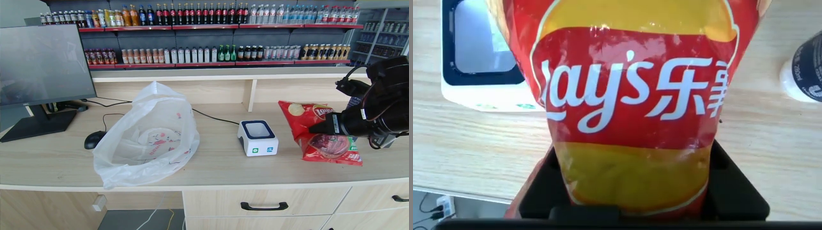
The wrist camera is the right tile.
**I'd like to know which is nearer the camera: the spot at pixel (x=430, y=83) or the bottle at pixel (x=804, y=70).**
Looks like the bottle at pixel (x=804, y=70).

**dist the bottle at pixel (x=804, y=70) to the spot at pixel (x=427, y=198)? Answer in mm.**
roughly 388 mm

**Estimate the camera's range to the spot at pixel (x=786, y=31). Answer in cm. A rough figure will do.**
Roughly 19 cm.

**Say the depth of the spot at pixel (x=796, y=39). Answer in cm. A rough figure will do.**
Depth: 19 cm.

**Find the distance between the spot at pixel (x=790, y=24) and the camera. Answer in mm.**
Estimated at 190 mm.

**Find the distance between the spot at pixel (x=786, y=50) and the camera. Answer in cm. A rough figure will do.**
Maybe 19 cm.

